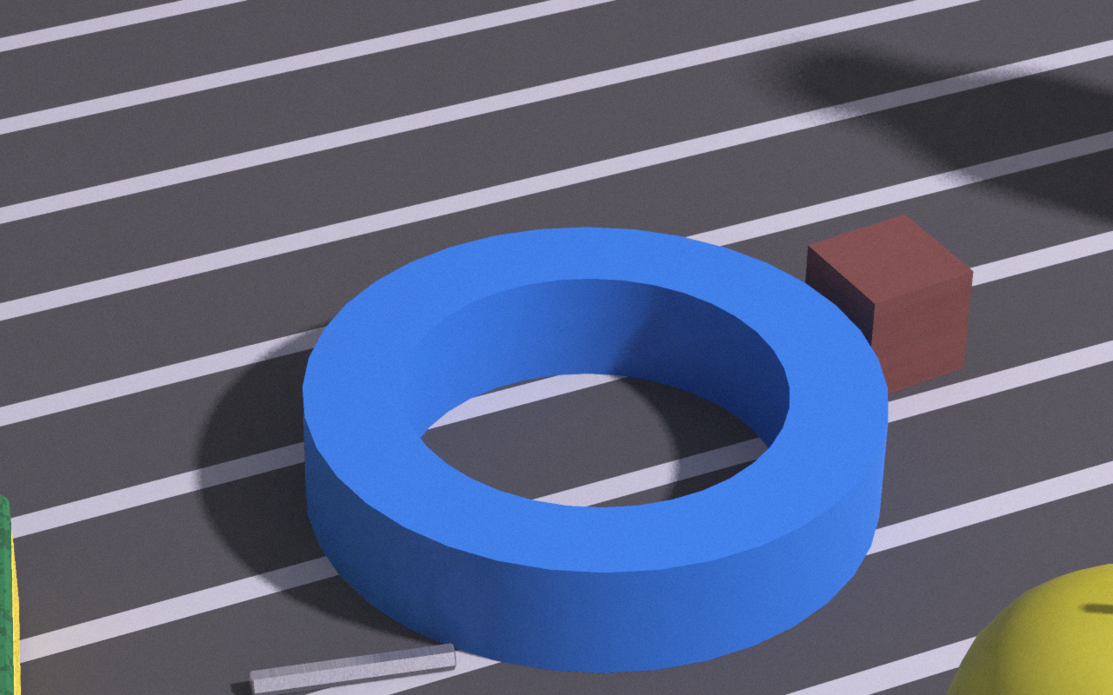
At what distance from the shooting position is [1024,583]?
0.65m

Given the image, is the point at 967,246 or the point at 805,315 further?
the point at 967,246

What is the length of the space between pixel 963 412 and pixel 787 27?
160 millimetres

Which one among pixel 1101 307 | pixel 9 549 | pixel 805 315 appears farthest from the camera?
pixel 1101 307

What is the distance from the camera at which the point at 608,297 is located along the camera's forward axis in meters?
0.69

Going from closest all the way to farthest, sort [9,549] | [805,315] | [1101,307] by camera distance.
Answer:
[9,549] < [805,315] < [1101,307]

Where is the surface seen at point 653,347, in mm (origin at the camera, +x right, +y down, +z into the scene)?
(20, 0, 697)

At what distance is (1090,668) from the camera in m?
0.54

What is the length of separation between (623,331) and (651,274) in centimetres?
1.4

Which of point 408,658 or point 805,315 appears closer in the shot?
point 408,658

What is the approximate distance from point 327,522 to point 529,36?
206 millimetres

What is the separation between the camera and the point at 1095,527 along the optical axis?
26.16 inches

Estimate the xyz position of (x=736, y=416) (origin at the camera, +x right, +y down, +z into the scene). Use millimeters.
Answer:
(37, 14, 692)

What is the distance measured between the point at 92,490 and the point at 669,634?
0.407 ft

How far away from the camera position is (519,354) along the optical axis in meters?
0.70

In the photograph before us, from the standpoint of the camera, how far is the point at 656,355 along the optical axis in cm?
69.8

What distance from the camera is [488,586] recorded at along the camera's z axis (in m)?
0.62

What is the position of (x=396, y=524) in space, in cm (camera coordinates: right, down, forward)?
(-3.0, 3.3, 62.4)

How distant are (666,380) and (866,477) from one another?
7.3 centimetres

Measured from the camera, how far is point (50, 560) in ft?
2.13

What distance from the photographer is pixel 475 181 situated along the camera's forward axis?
764 mm

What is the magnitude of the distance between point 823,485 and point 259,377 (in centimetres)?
13.2

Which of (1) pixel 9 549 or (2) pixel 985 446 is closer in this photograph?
(1) pixel 9 549
